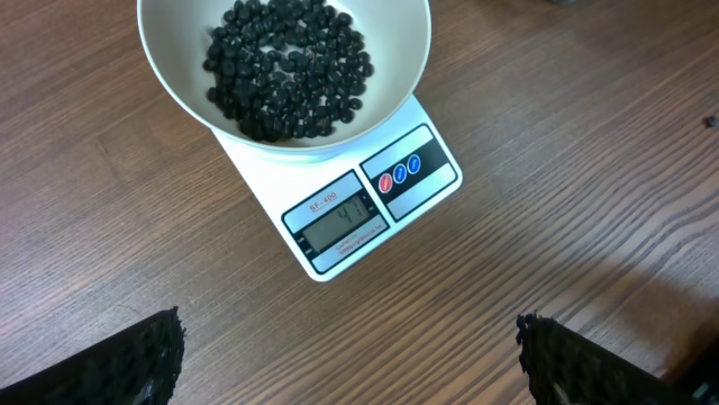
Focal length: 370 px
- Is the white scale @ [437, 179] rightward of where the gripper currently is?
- Yes
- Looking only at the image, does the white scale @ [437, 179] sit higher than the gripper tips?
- Yes
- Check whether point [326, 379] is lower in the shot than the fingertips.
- Yes
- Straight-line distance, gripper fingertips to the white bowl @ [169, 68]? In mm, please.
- About 194 mm
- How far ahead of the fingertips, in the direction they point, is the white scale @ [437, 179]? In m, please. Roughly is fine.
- About 0.21 m
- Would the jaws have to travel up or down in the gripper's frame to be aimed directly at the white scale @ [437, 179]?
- Down
